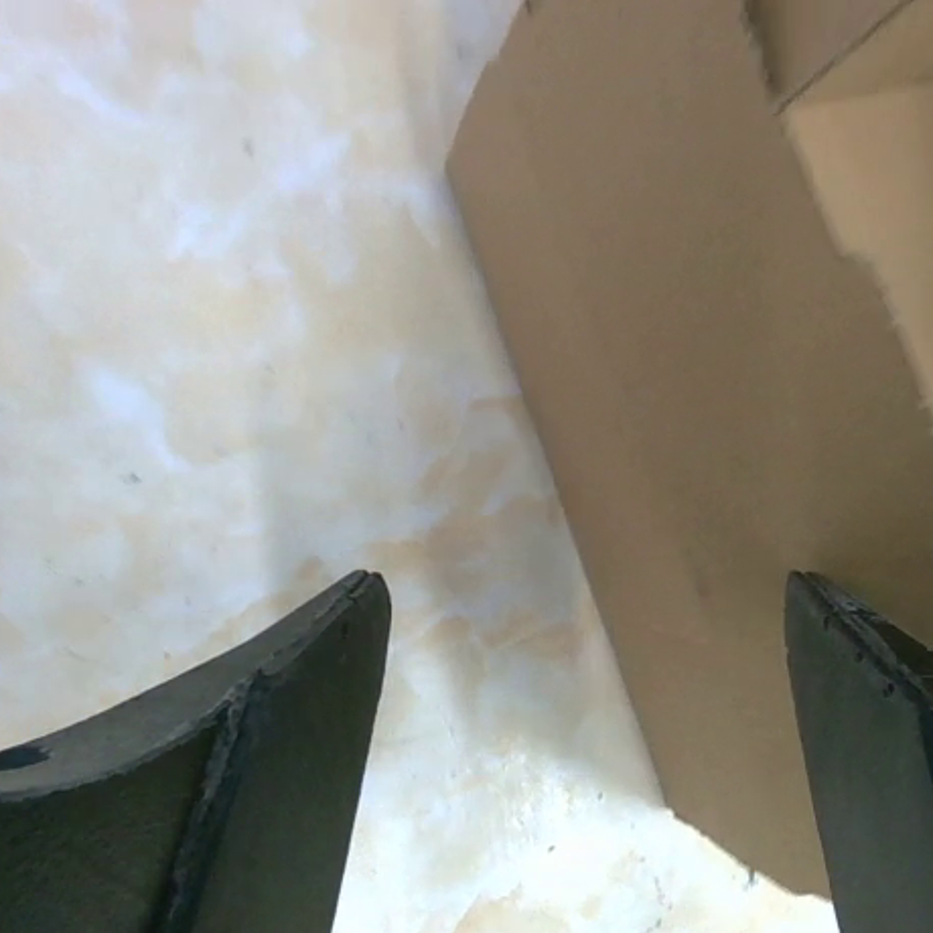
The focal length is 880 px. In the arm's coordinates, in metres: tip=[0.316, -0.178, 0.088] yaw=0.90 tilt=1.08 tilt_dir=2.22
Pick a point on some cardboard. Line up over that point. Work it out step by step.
Cardboard: at (769, 128)
Going straight down, the gripper lands at: (454, 602)
Offset right in the picture ~ 0.008 m
Offset up in the picture ~ 0.065 m
Picture right, in the arm's axes = (cos(yaw), sin(yaw)) = (cos(0.90), sin(0.90)) = (0.622, 0.783)
Picture up, in the arm's axes = (-sin(yaw), cos(yaw)) = (-0.783, 0.622)
Move = offset right * picture right + offset up * picture up = 0.008 * (0.622, 0.783) + 0.065 * (-0.783, 0.622) = (-0.046, 0.047) m
Goal = tip + move = (0.316, -0.178) + (-0.046, 0.047) = (0.270, -0.131) m
Distance to move = sqrt((-0.046)**2 + 0.047**2) = 0.066 m
Lined up to begin with (within 0.02 m)? 0.066 >= 0.02, so no
